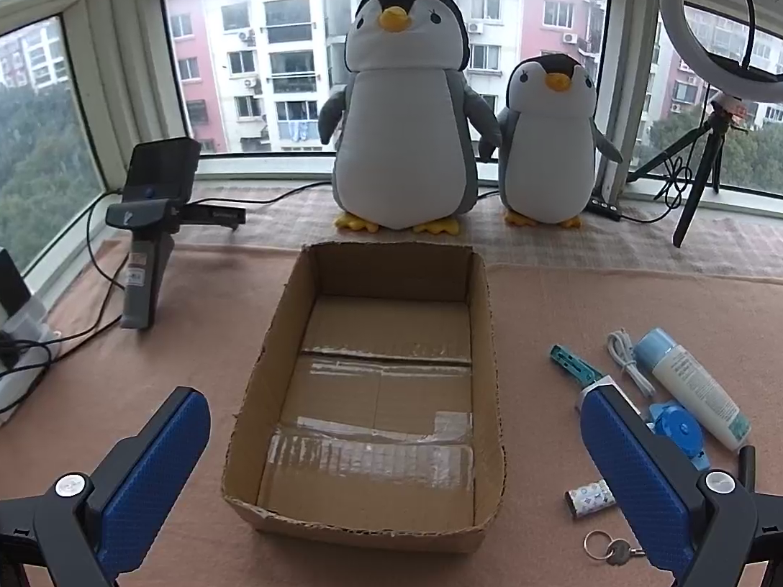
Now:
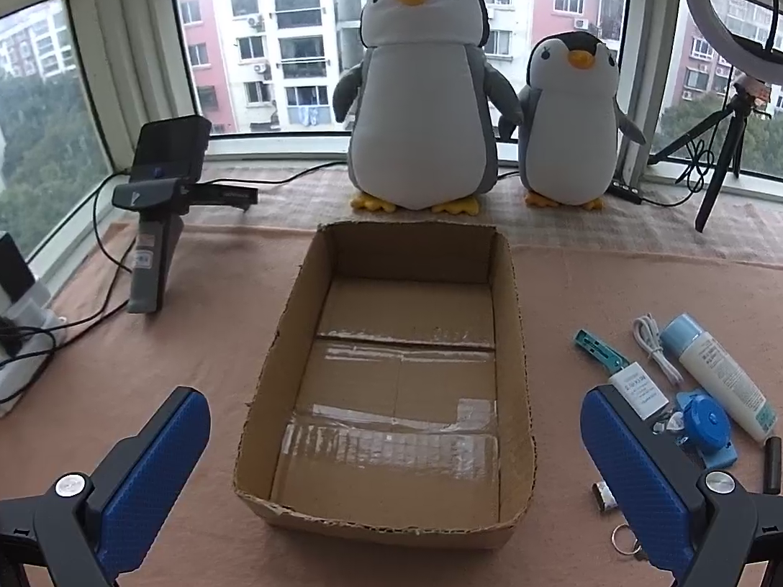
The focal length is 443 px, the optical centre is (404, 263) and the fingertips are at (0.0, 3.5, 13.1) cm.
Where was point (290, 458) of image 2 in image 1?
[276, 467]
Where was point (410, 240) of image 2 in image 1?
[391, 260]
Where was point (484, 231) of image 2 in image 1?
[461, 251]
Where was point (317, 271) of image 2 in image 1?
[302, 290]
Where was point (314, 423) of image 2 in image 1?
[298, 434]
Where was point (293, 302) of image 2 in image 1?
[279, 320]
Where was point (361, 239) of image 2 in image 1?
[344, 259]
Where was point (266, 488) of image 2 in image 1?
[253, 494]
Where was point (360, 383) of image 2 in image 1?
[342, 396]
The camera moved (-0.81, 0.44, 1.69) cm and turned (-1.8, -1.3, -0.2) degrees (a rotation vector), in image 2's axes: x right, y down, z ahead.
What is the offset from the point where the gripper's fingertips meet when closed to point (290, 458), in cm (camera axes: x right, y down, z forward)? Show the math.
In image 1: (276, 467)
Lens distortion: too large to triangulate
Depth by eye ~ 26.7 cm
Right of the camera ~ -7.6 cm
Down from the camera ~ 13.0 cm
From the fingertips = (right, down, depth) - fingertips = (-7.6, 13.0, 26.7) - (0.0, 3.5, 13.1) = (-7.6, 9.5, 13.6) cm
Between the fingers? no
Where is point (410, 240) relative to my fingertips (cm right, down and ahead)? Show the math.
In image 1: (391, 260)
Lens distortion: small
With the camera's turn undone = (391, 260) rotated by (1.8, 1.3, 0.2) degrees = (401, 246)
Shift in x = 401 - 410 = -9 px, too small to triangulate
Depth by eye ~ 36.7 cm
Right of the camera = (x - centre x) * depth / focal length = (410 - 404) * 36.7 / 443 = 0.5 cm
Down from the camera = (y - centre y) * depth / focal length = (240 - 263) * 36.7 / 443 = -1.9 cm
From the fingertips = (right, down, depth) - fingertips = (0.5, -1.9, 36.7) - (0.0, 3.5, 13.1) = (0.5, -5.4, 23.6) cm
Between the fingers? no
